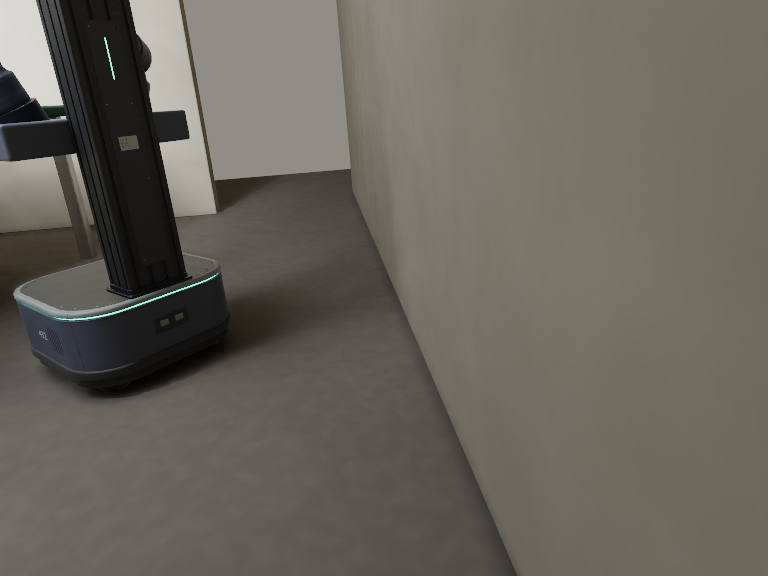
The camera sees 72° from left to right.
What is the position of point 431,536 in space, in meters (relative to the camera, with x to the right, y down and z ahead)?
(0.080, 0.420, 0.900)

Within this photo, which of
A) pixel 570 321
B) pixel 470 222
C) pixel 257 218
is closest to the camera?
pixel 570 321

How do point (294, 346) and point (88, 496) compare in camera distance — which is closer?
point (88, 496)

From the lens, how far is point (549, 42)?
51.2 cm

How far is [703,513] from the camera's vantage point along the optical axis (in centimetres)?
36.0

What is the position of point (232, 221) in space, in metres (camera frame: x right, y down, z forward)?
(-0.946, -0.415, 3.327)

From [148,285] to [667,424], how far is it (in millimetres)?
1307

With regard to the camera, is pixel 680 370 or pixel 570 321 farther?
pixel 570 321

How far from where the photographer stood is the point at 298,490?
102.5 cm

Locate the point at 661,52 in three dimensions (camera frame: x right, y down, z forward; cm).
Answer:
(18.3, -15.6, 35.2)

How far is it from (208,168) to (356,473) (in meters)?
2.88

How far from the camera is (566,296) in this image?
1.754ft

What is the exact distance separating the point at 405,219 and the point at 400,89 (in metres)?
0.35

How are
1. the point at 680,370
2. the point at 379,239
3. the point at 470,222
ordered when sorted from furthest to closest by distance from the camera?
the point at 379,239 → the point at 470,222 → the point at 680,370

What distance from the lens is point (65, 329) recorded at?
51.94 inches

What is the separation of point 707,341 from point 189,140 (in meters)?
3.51

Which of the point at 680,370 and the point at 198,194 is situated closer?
the point at 680,370

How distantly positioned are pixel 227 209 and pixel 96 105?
2.51 m

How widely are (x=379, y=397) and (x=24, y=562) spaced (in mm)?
753

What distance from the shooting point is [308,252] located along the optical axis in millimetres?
2563

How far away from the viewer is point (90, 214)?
3.46 metres

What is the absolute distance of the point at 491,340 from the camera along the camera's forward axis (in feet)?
2.66

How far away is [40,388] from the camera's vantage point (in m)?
1.47
